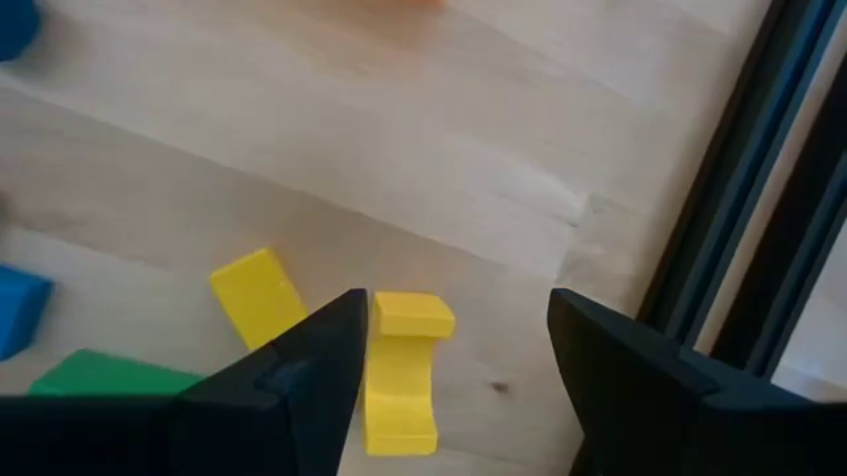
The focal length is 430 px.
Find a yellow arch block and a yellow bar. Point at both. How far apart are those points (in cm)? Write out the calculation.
Yellow arch block: pixel (401, 370), depth ≈ 18.2 cm
Yellow bar: pixel (258, 298), depth ≈ 16.6 cm
Difference in the image plane ≈ 6.4 cm
Depth difference = 18.2 − 16.6 = 1.6 cm
Distance = √(difference in the image plane² + depth difference²) = √(6.4² + 1.6²) = 6.6 cm
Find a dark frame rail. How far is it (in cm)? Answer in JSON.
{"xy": [741, 226], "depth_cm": 20.6}
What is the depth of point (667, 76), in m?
0.199
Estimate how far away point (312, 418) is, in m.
0.067
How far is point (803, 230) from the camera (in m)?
0.209
